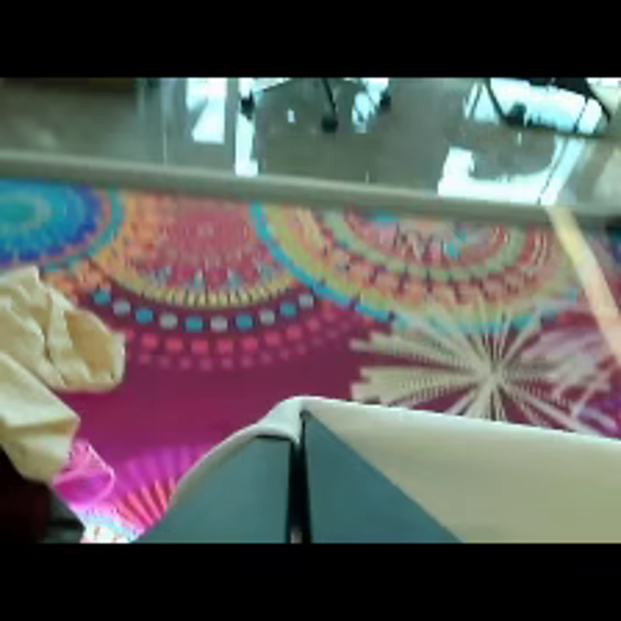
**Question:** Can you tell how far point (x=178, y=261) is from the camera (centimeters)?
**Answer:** 102.0

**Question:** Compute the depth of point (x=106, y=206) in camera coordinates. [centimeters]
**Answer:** 110.7

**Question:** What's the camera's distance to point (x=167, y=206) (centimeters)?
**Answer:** 111.8

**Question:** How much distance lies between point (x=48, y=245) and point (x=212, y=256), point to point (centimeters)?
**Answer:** 25.3

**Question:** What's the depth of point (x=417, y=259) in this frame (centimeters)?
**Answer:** 106.2

